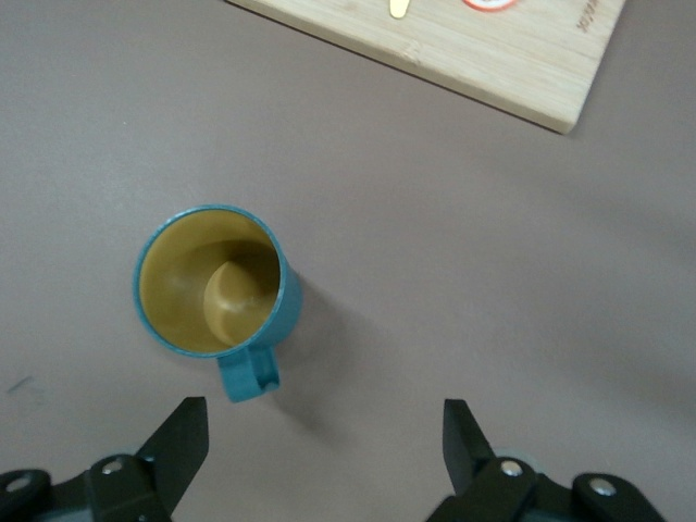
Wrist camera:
Where along the depth axis is the spot at (634, 169), counting from the camera? Roughly is fine.
The spot at (634, 169) appears at a camera distance of 13 inches.
Give the 3D distance separating the cup at (212, 283) and the spot at (634, 169). Roughly is fine.
The spot at (634, 169) lies at a distance from the cup at (212, 283) of about 14 inches.
Straight-line distance, the spot at (374, 89) to the spot at (27, 406)? Roughly is fine.
The 3D distance between the spot at (374, 89) and the spot at (27, 406) comes to 14 inches.
What's the range from the camera to the cup at (212, 283)? Roughly is fine.
From the viewpoint of this photo, the cup at (212, 283) is 12 inches away.
How much distance separates the camera from the spot at (374, 89)? Roughly is fine.
Looking through the camera, the spot at (374, 89) is about 14 inches away.
